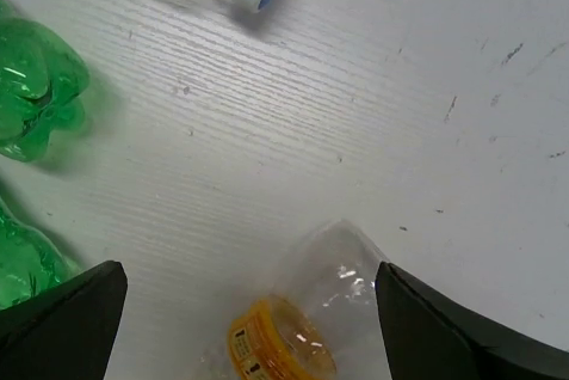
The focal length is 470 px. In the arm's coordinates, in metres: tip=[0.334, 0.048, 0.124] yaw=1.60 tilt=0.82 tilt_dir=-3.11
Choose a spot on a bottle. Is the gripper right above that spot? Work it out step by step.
Bottle: at (5, 81)
Where the gripper would land: (259, 236)
Offset right in the image ≈ -0.104 m
Offset up in the image ≈ 0.070 m
Image right, in the arm's axes = (cos(yaw), sin(yaw)) = (cos(1.60), sin(1.60)) = (-0.029, 1.000)
Image up, in the arm's axes = (-sin(yaw), cos(yaw)) = (-1.000, -0.029)
Move = offset right * image right + offset up * image up = -0.104 * (-0.029, 1.000) + 0.070 * (-1.000, -0.029) = (-0.067, -0.106) m
Goal = tip + move = (0.334, 0.048) + (-0.067, -0.106) = (0.267, -0.058) m
Length of the move = sqrt((-0.067)^2 + (-0.106)^2) = 0.125 m
Lined up (within 0.02 m)? 0.125 >= 0.02, so no
